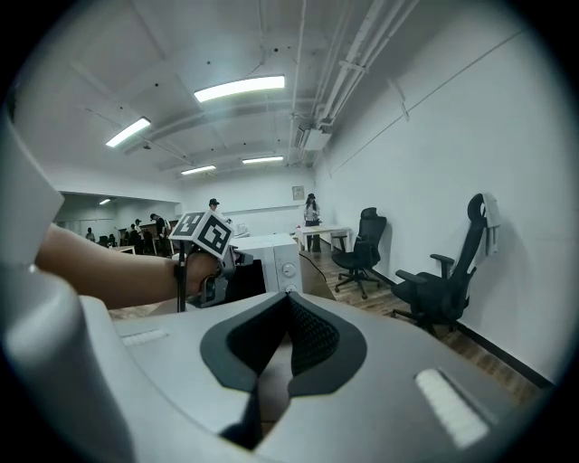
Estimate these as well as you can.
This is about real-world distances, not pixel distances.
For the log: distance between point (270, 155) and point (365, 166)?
313cm

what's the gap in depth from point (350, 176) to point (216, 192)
240cm

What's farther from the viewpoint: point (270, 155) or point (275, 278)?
Point (270, 155)

